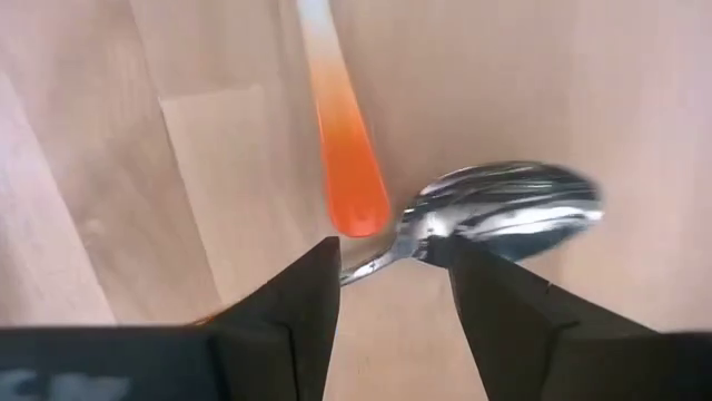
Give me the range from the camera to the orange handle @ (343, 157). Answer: 12.7 centimeters.
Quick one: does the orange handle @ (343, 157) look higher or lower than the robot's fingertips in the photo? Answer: Higher.
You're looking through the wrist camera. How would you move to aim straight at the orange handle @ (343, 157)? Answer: Left by 1.4 centimeters / up by 2.4 centimeters.
